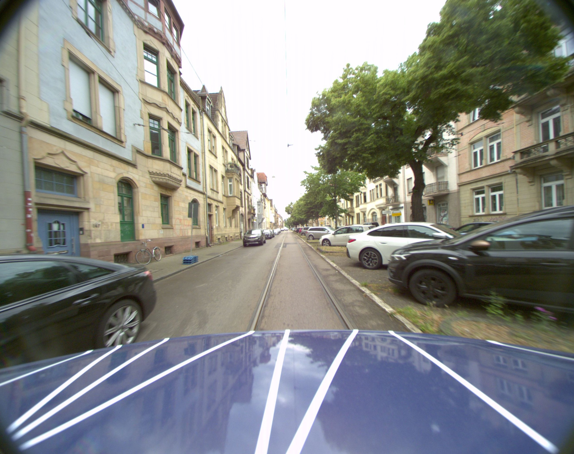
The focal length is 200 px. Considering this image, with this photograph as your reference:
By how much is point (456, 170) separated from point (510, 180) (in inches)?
173

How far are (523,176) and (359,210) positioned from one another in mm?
29883

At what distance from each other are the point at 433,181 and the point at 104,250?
2558cm

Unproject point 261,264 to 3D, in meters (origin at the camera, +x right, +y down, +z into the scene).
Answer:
(-1.23, 1.63, 9.27)

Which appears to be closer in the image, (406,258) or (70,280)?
(70,280)

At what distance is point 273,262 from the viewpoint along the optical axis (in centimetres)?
967

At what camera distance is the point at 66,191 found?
269 inches

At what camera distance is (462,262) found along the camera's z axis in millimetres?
3130

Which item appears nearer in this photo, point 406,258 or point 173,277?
point 406,258

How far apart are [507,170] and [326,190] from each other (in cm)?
1205

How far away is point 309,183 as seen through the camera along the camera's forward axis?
52.4 ft

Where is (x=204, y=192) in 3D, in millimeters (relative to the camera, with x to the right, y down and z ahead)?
(-7081, -3080, 16968)

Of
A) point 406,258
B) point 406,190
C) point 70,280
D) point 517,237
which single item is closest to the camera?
point 70,280

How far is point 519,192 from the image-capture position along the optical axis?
12.8m

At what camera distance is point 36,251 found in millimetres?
5590

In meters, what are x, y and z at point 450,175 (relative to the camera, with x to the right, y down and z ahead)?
(14.60, -4.79, 18.14)

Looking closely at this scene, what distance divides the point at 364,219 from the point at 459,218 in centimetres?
2262

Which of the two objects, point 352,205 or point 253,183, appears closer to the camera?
point 253,183

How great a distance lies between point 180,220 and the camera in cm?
1305

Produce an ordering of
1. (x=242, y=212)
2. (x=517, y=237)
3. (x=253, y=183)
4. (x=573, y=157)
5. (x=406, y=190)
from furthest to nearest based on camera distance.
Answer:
(x=253, y=183) > (x=242, y=212) > (x=406, y=190) > (x=573, y=157) > (x=517, y=237)

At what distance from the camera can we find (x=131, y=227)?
9.36 meters

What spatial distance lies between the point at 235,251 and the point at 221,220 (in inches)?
266

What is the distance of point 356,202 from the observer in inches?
1737
